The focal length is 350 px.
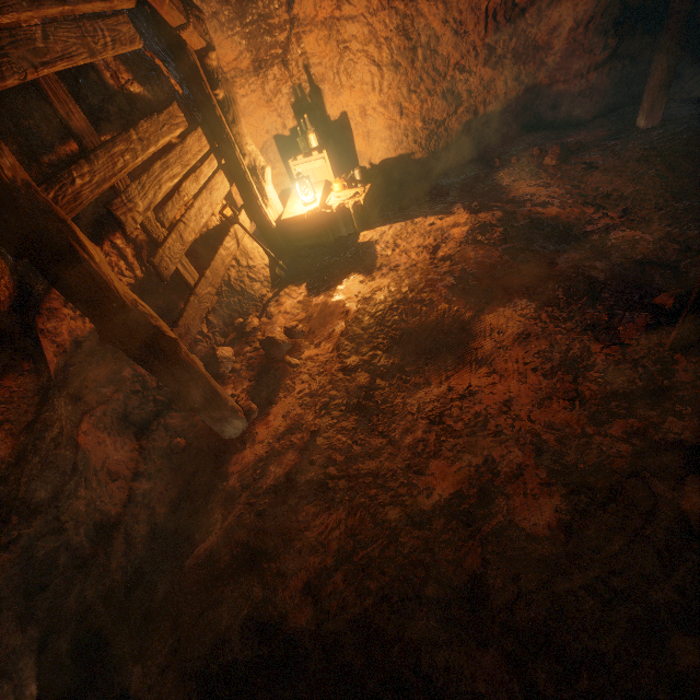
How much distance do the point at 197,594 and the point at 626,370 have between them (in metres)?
3.71

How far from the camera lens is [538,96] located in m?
5.80

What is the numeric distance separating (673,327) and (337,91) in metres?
5.63

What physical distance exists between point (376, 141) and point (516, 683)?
261 inches

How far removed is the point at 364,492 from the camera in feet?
8.84

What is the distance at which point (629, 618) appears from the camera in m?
1.80

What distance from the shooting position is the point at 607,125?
18.6 feet

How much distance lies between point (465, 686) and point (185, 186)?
4.61m

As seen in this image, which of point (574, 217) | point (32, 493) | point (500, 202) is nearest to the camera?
point (32, 493)

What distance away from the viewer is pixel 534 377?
10.0 feet

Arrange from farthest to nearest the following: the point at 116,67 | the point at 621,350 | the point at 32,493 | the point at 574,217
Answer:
the point at 574,217 → the point at 116,67 → the point at 621,350 → the point at 32,493

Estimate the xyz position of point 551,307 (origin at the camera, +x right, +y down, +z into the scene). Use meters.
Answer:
(2.00, -0.42, 3.47)

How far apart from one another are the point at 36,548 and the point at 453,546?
3.06 meters

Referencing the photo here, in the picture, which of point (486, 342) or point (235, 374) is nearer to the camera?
point (486, 342)

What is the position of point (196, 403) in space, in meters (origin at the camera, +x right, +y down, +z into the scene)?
(-1.36, 0.47, 3.10)

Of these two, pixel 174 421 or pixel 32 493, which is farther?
pixel 174 421

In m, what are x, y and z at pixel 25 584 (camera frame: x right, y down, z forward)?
(-2.41, 1.75, 2.60)

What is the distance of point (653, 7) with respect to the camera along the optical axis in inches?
191

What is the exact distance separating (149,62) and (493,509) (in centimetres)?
545

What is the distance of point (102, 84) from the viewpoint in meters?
3.31

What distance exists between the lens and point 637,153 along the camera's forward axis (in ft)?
15.4

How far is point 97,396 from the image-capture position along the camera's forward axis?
333cm

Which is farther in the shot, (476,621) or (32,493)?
(32,493)
